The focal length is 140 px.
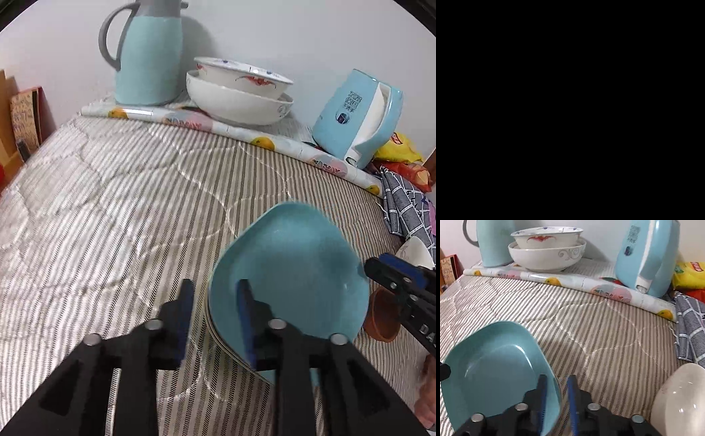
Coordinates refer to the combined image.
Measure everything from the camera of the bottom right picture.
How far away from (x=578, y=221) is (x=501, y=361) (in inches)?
16.51

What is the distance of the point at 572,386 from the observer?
0.102m

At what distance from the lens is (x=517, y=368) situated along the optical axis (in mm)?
172

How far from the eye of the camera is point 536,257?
26.8cm

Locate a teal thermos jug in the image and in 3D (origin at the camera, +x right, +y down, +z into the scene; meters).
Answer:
(491,231), at (-0.214, -0.280, 0.293)

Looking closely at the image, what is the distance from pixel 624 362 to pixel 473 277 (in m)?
0.466

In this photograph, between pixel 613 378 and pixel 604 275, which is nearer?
pixel 613 378

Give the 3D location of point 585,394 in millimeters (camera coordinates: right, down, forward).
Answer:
(10, 45, 92)

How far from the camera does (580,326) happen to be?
0.798 ft

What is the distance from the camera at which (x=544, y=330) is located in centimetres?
23.5

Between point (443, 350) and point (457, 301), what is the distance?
0.157 metres

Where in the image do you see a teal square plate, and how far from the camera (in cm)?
(498, 370), 16.7 cm

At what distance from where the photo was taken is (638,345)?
8.91 inches

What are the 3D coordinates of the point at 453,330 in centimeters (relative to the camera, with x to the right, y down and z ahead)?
(-24.7, -0.1, 22.8)

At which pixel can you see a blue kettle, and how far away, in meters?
(648, 250), 0.188 meters

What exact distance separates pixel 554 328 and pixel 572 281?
0.113 metres

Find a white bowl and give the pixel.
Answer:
[684, 415]

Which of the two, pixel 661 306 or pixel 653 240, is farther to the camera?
pixel 661 306

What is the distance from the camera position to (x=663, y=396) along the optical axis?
121mm

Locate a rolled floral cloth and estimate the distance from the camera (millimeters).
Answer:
(578, 283), 285 millimeters

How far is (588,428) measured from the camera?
62 mm

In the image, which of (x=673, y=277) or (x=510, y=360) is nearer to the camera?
(x=510, y=360)
